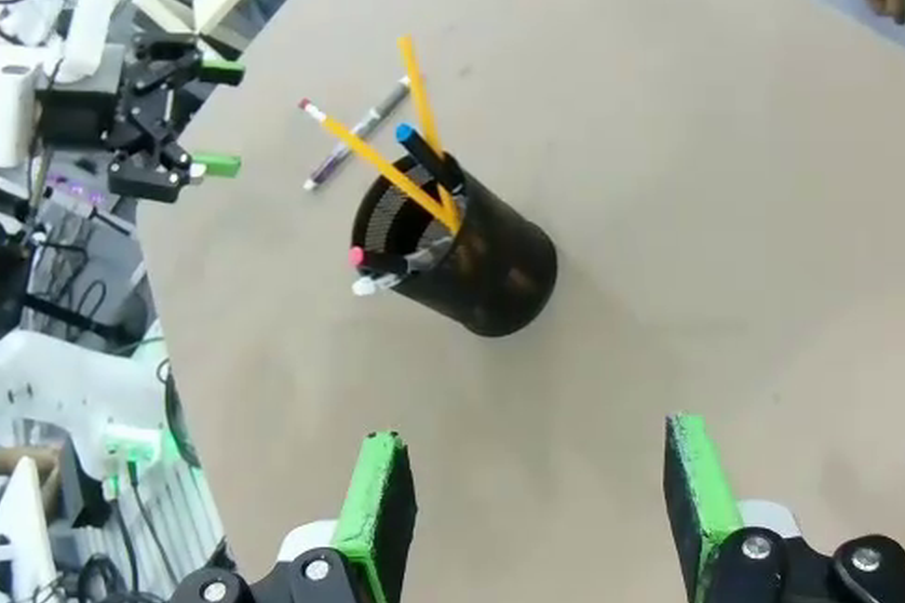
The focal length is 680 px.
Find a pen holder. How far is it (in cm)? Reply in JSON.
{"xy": [492, 280], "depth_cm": 37.3}
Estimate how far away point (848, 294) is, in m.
0.320
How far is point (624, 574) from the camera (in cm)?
33.4
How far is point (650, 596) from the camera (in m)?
0.323
